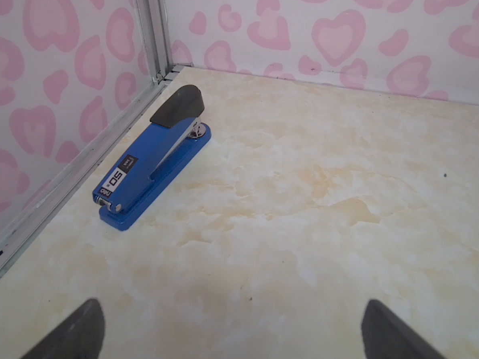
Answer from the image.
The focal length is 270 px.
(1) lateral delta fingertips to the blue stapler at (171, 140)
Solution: 5.9 cm to the left
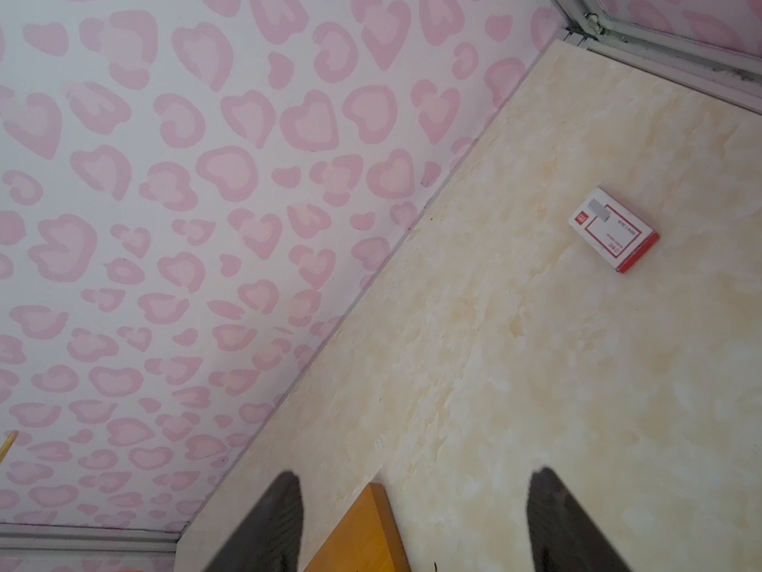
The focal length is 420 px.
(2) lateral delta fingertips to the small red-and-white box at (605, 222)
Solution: 16.5 cm to the right
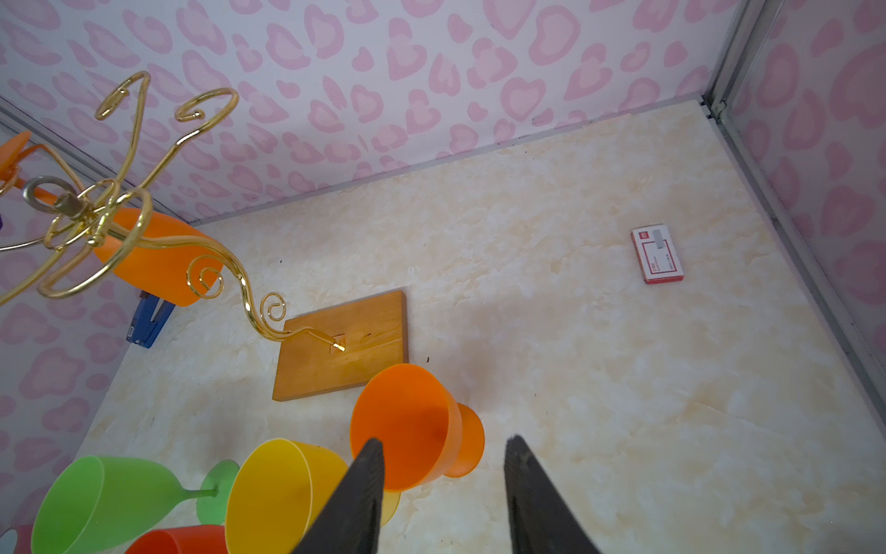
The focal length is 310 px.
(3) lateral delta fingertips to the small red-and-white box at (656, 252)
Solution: 26.7 cm to the right
